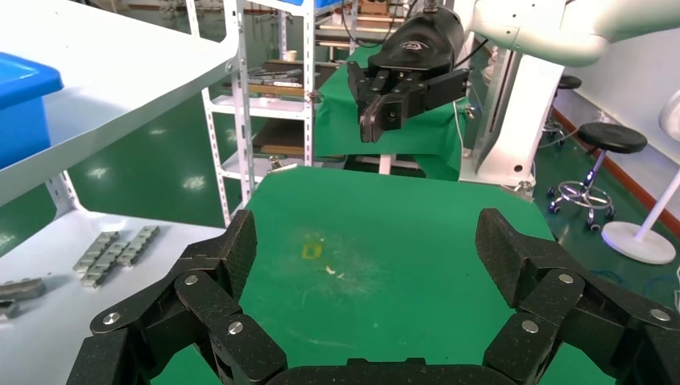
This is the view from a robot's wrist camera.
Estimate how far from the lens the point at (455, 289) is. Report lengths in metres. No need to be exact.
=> 0.54
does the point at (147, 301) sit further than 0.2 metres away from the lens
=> No
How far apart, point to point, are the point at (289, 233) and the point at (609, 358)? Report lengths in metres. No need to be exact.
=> 0.55
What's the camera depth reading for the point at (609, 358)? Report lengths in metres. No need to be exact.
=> 0.10
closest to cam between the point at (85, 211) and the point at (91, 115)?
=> point at (91, 115)
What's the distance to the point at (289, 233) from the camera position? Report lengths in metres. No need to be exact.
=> 0.62
